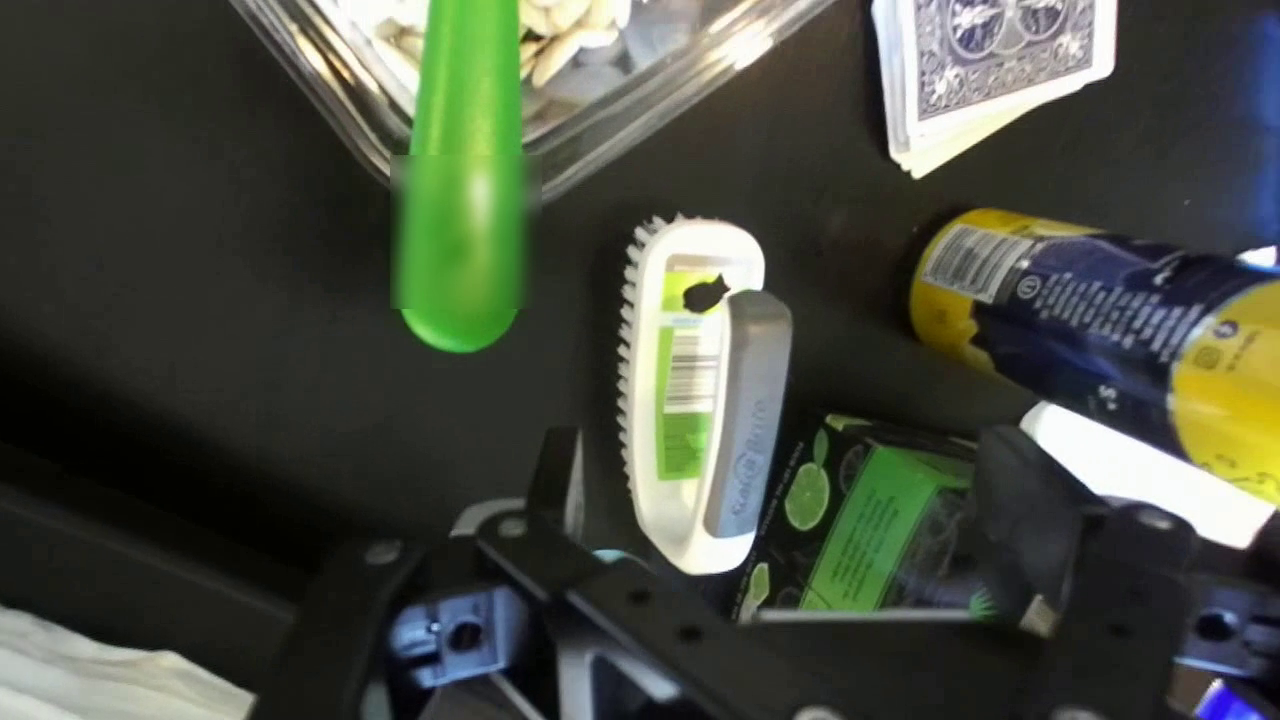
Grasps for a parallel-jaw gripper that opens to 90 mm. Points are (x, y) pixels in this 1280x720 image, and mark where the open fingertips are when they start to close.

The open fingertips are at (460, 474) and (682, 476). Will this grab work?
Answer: No

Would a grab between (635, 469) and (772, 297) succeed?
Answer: No

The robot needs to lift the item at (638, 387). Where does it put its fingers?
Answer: [[596, 411], [794, 396]]

